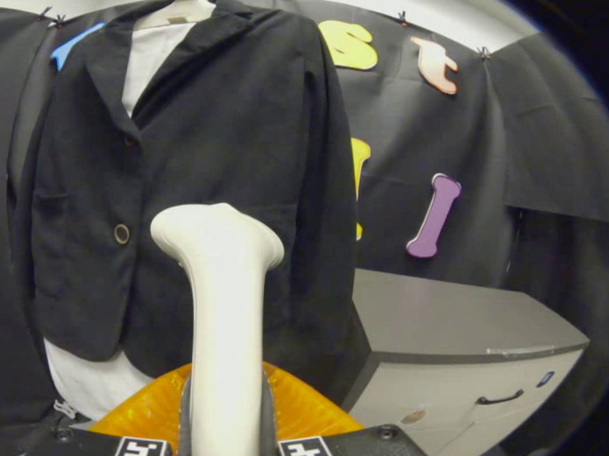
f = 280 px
I'd like the distance from the camera to pixel column 240, row 195.
[A] 26.4 centimetres
[B] 16.9 centimetres
[A] 26.4 centimetres

In the actual world, pixel column 240, row 195 is how far from pixel column 301, row 352?
[A] 22.2 centimetres
[B] 4.2 centimetres
[C] 7.3 centimetres
[D] 12.7 centimetres
[A] 22.2 centimetres

By what amount is pixel column 391, row 263 deeper than pixel column 410, row 427?
[A] 36.0 centimetres
[B] 97.7 centimetres
[C] 59.3 centimetres
[D] 21.8 centimetres
[C] 59.3 centimetres

Relative to the camera, is pixel column 301, row 352 nearer than pixel column 404, row 249?
[A] No
[B] Yes
[B] Yes

How far into the scene is pixel column 31, row 362, counting from the camera?
[A] 118.1 centimetres
[B] 236.9 centimetres
[C] 58.9 centimetres
[C] 58.9 centimetres

What distance is pixel column 456, row 249 from the camera at?
[A] 157.2 centimetres
[B] 282.1 centimetres
[C] 87.6 centimetres
[C] 87.6 centimetres

